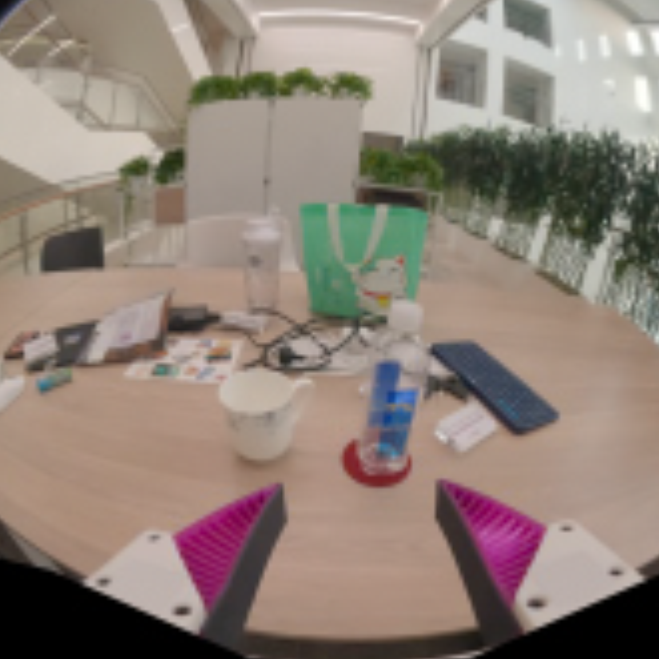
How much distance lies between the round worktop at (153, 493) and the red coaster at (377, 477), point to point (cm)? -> roughly 27.7 cm
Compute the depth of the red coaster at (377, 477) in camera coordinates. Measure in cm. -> roughly 39.4 cm
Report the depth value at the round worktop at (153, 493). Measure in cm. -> roughly 34.5 cm
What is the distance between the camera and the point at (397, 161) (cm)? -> roughly 278.1 cm
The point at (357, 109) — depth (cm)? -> roughly 260.2 cm
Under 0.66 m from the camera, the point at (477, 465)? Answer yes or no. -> yes
